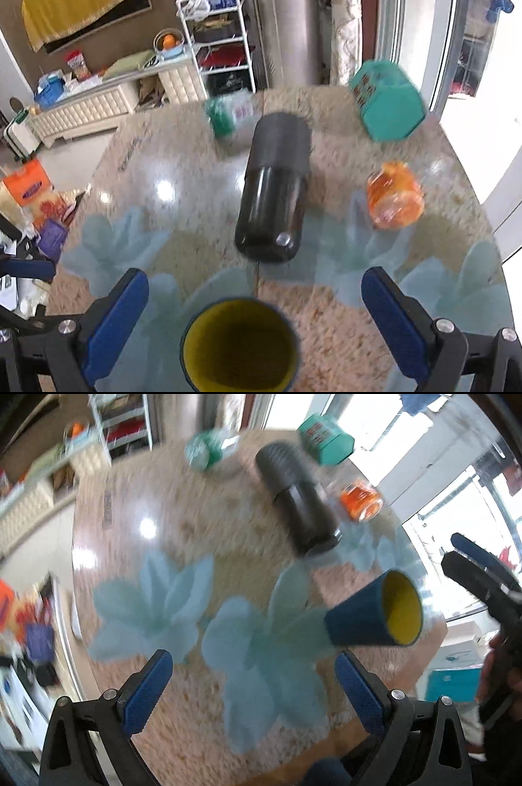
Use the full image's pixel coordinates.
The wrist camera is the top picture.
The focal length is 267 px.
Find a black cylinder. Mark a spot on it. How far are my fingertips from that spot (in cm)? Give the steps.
Where the fingertips would meet: pixel (259, 268), depth ≈ 12.9 cm
Black cylinder: pixel (274, 190), depth ≈ 26.8 cm
Forward = object depth - fingertip depth = 26.8 - 12.9 = 13.9 cm
Right of the fingertips ≈ 1.7 cm
Down from the fingertips ≈ -4.1 cm
Distance = √(forward² + right² + down²) = √(13.9² + 1.7² + (-4.1)²) = 14.6 cm
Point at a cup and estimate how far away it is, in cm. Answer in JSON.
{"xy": [241, 353], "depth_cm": 22.6}
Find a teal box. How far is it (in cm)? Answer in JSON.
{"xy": [387, 103], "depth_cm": 32.3}
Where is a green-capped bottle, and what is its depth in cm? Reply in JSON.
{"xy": [230, 113], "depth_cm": 39.2}
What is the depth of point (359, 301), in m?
0.249
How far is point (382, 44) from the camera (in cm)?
114.7
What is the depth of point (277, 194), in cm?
26.6
